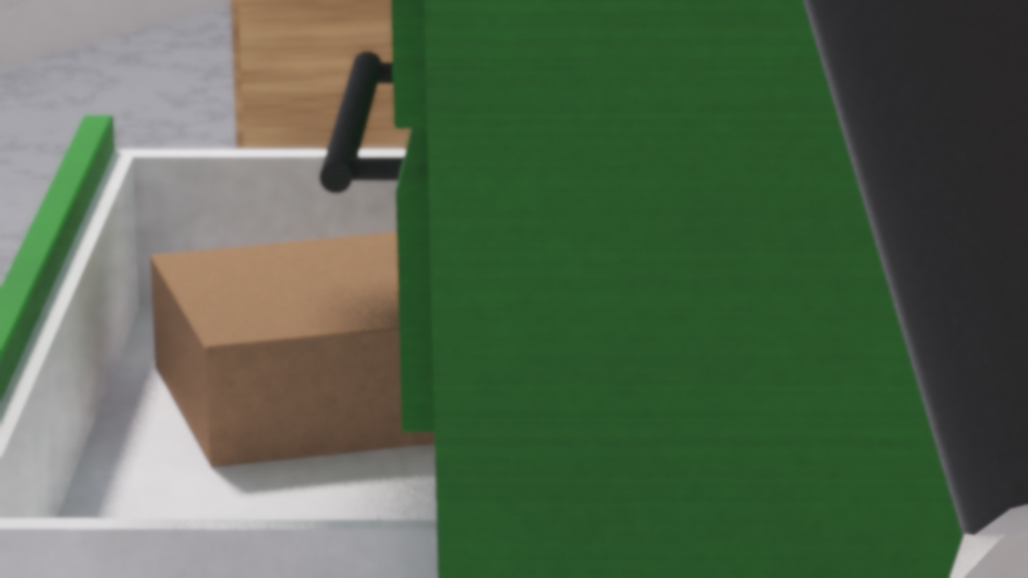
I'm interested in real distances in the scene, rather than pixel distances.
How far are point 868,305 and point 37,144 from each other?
3.760m

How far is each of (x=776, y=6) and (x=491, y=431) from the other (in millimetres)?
154

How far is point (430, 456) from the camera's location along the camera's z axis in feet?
5.172

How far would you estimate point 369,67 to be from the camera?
5.102 ft

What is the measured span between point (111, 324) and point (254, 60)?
6.214ft

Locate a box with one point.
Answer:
(283, 348)

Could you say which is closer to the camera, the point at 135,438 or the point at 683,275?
the point at 683,275

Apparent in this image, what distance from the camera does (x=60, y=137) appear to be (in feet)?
16.447

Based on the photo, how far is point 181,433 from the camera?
1.603 metres

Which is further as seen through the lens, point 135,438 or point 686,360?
point 135,438

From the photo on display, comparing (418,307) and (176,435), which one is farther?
(176,435)

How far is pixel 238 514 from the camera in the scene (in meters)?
1.526

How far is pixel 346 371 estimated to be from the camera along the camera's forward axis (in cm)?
157.0

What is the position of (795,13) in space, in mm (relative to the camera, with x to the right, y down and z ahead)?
(80, -79, 1263)

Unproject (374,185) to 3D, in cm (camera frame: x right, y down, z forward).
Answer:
(-5.4, -4.0, 171.8)

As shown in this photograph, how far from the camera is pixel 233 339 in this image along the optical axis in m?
1.561

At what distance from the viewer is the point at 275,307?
1593mm

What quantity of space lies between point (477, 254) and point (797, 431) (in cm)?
10.8
